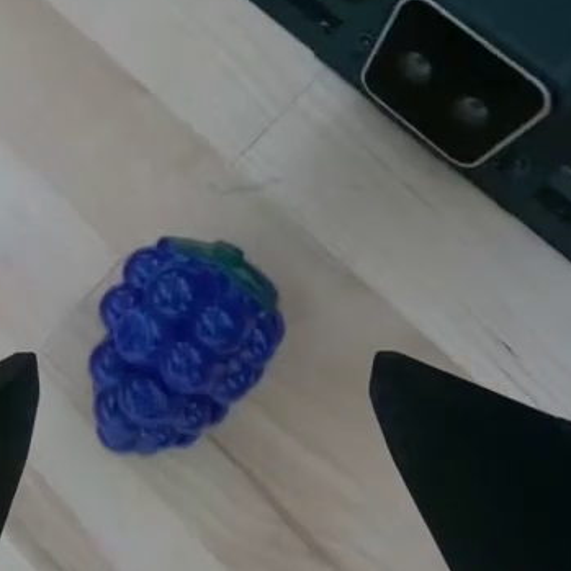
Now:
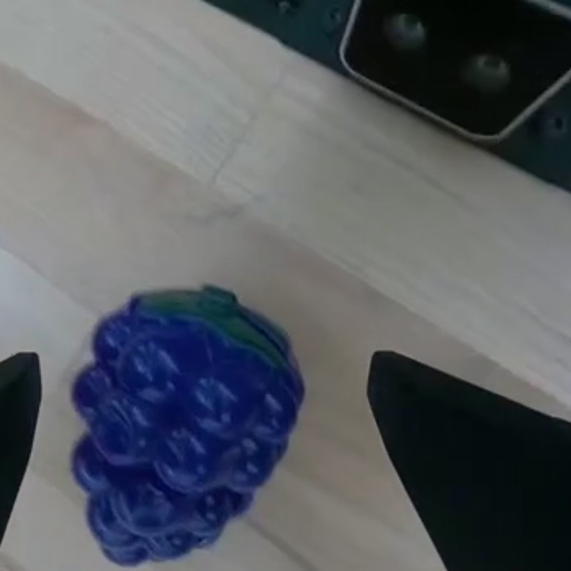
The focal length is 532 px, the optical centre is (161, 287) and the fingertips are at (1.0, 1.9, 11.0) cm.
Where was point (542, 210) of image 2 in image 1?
[496, 233]
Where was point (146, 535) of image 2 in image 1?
[140, 426]
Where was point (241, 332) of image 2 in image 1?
[244, 279]
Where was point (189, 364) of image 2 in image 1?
[200, 294]
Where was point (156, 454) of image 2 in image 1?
[162, 358]
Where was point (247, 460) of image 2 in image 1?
[230, 377]
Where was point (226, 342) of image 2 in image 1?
[232, 283]
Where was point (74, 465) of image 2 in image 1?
[91, 364]
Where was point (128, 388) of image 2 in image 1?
[150, 305]
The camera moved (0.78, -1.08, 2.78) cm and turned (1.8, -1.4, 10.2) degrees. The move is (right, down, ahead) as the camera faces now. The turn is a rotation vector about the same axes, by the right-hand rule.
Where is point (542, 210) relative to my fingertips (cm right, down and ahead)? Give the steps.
In image 1: (496, 233)
Lens distortion: small
Corrected for the turn = (496, 233) rotated by (-1.8, 1.4, -10.2) degrees = (499, 189)
Shift in x = 499 − 542 = -43 px
Pixels from centre = 499 − 161 = 338 px
Depth = (focal length × move right − pixels from centre × move ahead) / shift = (532 × 0.78 − 338 × 2.78) / (-43) = (414.96 − 939.64) / (-43) = -524.68 / (-43) = 12.2 cm
Right of the camera ≈ 8.9 cm
Down from the camera ≈ -1.8 cm
From the fingertips = (right, down, depth) − fingertips = (8.9, -1.8, 12.2) − (1.0, 1.9, 11.0) = (7.9, -3.7, 1.2) cm
Between the fingers? no
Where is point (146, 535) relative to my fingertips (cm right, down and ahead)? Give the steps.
In image 1: (140, 426)
Lens distortion: small
Corrected for the turn = (140, 426) rotated by (-1.8, 1.4, -10.2) degrees = (179, 444)
Shift in y = 444 − 535 = -91 px
Pixels from centre = 444 − 287 = 157 px
Depth = (focal length × move down − pixels from centre × move ahead) / shift = (532 × (-1.08) − 157 × 2.78) / (-91) = (-574.56 − 436.46) / (-91) = -1011.02 / (-91) = 11.1 cm
Right of the camera = (x − centre x) × depth / focal length = (146 − 161) × 11.1 / 532 = -0.3 cm
Down from the camera = (y − centre y) × depth / focal length = (535 − 287) × 11.1 / 532 = 5.2 cm
From the fingertips = (right, down, depth) − fingertips = (-0.3, 5.2, 11.1) − (1.0, 1.9, 11.0) = (-1.3, 3.3, 0.1) cm
Between the fingers? no
